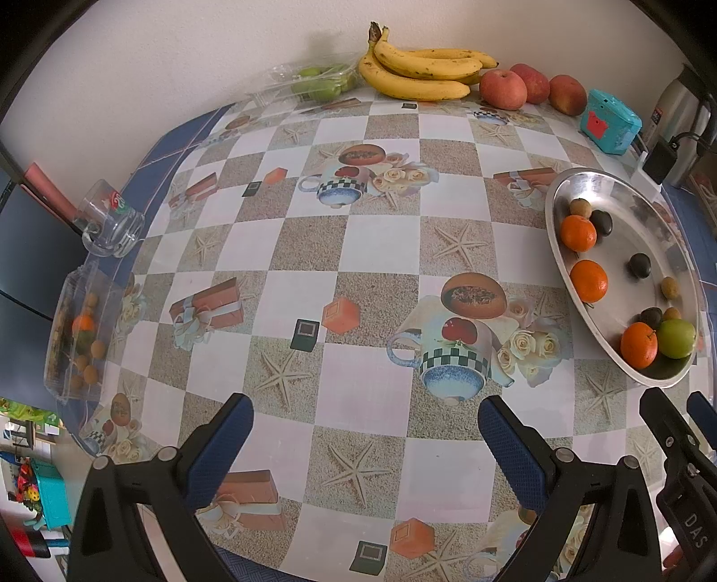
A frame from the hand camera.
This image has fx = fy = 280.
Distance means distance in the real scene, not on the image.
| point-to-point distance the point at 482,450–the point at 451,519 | 5.6 centimeters |
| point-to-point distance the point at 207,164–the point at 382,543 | 50.0 centimeters |
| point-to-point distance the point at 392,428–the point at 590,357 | 17.4 centimeters |
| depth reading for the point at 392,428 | 18.1 centimeters |
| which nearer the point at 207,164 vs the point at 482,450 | the point at 482,450 |
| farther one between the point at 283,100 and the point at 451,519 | the point at 283,100 |
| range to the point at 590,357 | 16.9 centimeters |
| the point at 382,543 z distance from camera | 14.7 centimeters |
